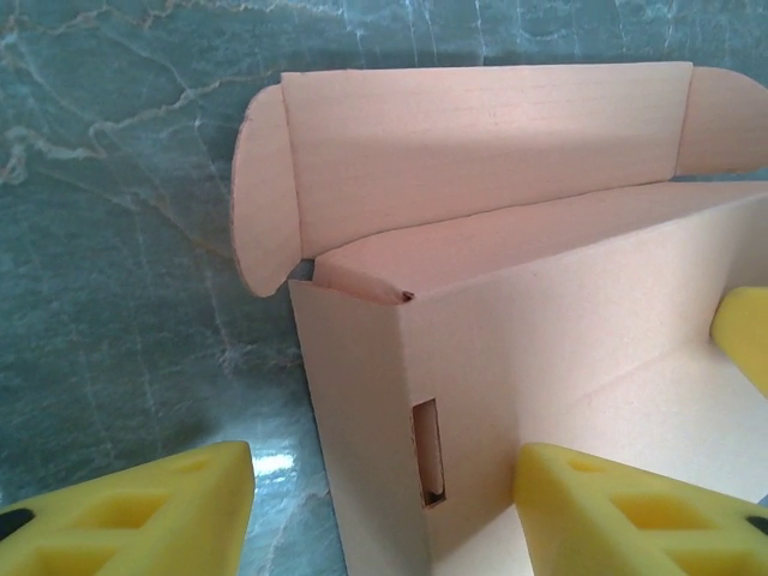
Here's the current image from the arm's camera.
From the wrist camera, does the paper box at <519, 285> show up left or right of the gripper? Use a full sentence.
Relative to the end effector, the paper box at <519, 285> falls on the right.

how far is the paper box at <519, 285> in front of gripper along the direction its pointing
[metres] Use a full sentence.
Counting only the direction the gripper points, the paper box at <519, 285> is ahead of the jaw tips by 0.006 metres.

